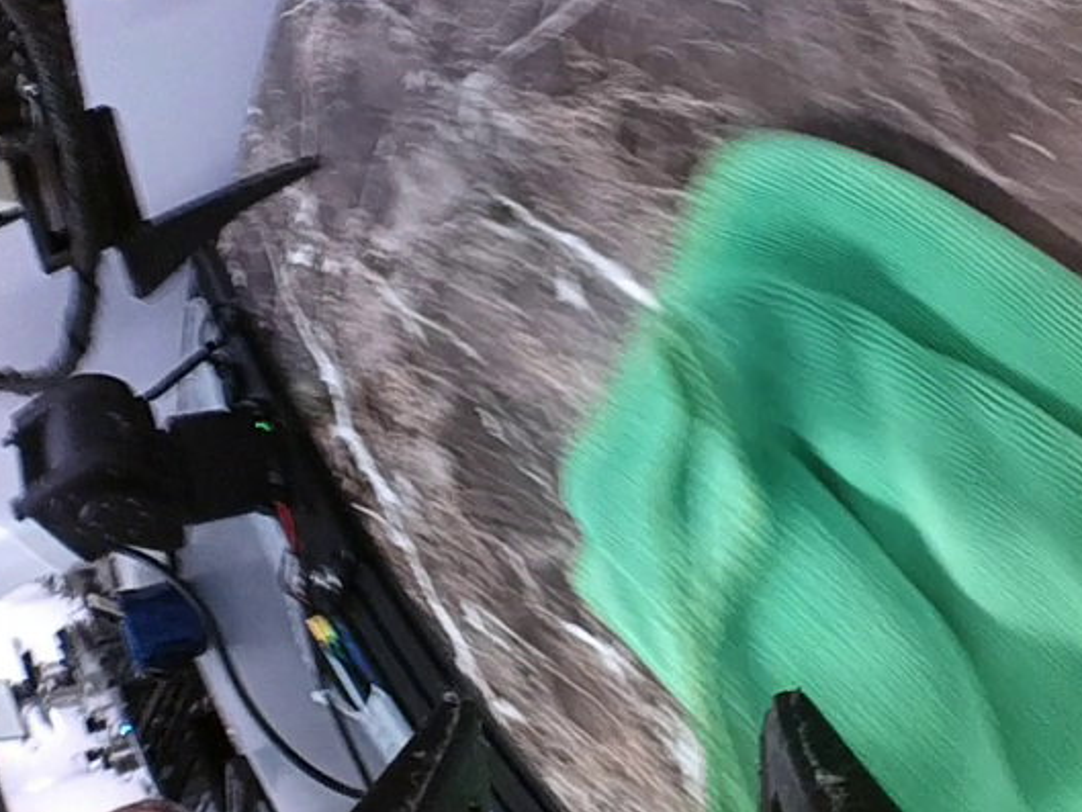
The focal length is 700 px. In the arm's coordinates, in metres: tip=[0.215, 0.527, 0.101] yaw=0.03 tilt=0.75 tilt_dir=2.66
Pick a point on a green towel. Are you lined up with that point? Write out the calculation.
Green towel: at (892, 473)
Spot straight below the gripper: (828, 573)
Error right in the picture: about 0.014 m
Error up in the picture: about 0.025 m
Picture right, in the arm's axes = (cos(yaw), sin(yaw)) = (cos(0.03), sin(0.03)) = (1.000, 0.030)
Picture up, in the arm's axes = (-sin(yaw), cos(yaw)) = (-0.030, 1.000)
Move = error right * picture right + error up * picture up = 0.014 * (1.000, 0.030) + 0.025 * (-0.030, 1.000) = (0.013, 0.025) m
Goal = tip + move = (0.215, 0.527) + (0.013, 0.025) = (0.228, 0.552) m
Length of the move = sqrt(0.013^2 + 0.025^2) = 0.028 m
Lined up (within 0.02 m)? 0.028 >= 0.02, so no
